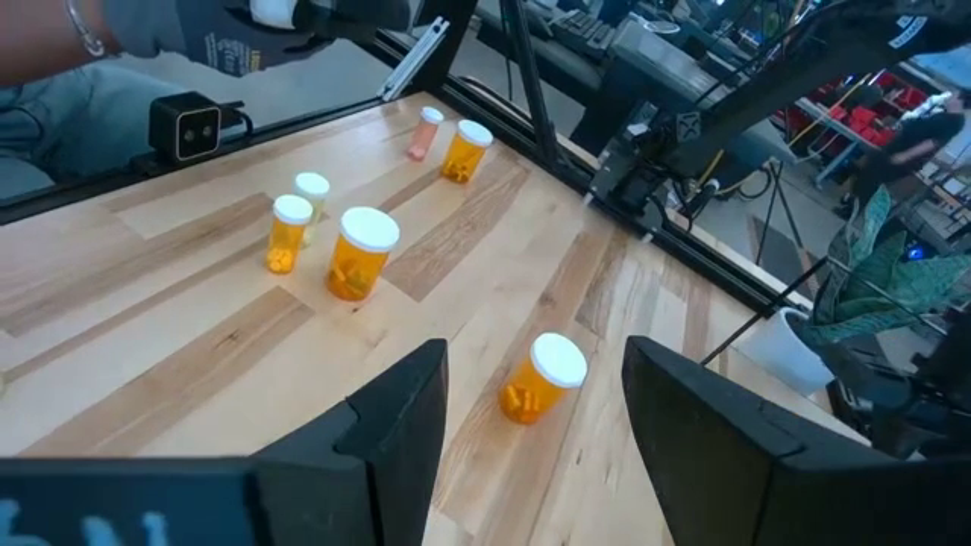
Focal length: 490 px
Sorting the white cap at (x=369, y=228) and the small orange bottle at (x=551, y=372) by pixel x in ascending order, which comes first, the white cap at (x=369, y=228) or the small orange bottle at (x=551, y=372)?
Answer: the white cap
Dragging the mouse pointer from the white cap at (x=369, y=228) to the small orange bottle at (x=551, y=372) in this image, which way would it move, right or left?
Answer: right
